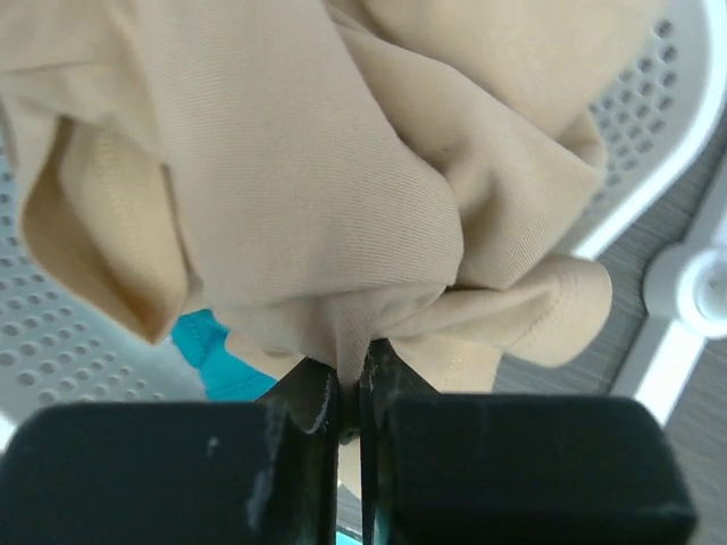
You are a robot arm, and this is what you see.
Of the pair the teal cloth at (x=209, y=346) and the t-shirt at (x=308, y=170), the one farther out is the teal cloth.
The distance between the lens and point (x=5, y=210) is 21.7 cm.
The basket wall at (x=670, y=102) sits 20.6 cm from the camera.
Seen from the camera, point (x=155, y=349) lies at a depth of 25.5 cm.
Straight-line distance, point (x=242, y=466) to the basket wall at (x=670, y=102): 25.0 cm.
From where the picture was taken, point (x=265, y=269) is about 10.5 cm away.
